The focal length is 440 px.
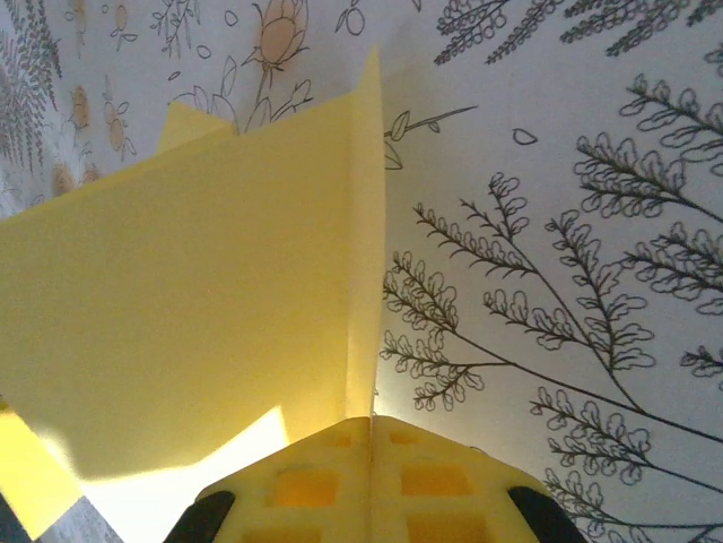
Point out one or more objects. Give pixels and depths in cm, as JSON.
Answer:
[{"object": "paper plane", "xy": [193, 327], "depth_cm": 9.4}, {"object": "floral bench", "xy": [565, 227], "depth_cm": 7.1}]

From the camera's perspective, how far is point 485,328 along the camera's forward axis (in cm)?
8.3

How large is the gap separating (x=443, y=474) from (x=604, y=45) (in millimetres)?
70

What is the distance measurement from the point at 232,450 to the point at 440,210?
75 millimetres

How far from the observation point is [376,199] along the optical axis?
0.300 feet

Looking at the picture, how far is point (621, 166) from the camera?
0.064 meters

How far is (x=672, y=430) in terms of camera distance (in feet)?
0.214

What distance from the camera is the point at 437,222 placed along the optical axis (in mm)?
86

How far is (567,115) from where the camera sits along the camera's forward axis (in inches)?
2.68

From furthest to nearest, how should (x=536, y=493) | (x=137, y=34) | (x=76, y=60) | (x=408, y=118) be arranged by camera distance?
(x=76, y=60) > (x=137, y=34) > (x=408, y=118) > (x=536, y=493)

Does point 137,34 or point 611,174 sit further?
point 137,34

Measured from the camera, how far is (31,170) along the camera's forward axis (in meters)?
0.261

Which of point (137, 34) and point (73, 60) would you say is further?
point (73, 60)

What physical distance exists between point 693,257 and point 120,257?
97mm

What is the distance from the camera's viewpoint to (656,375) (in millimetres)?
66

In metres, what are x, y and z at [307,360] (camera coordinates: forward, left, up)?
(0.101, 0.013, -0.020)

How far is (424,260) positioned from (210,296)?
46mm

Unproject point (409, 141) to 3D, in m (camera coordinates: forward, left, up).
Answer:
(0.087, -0.009, 0.026)
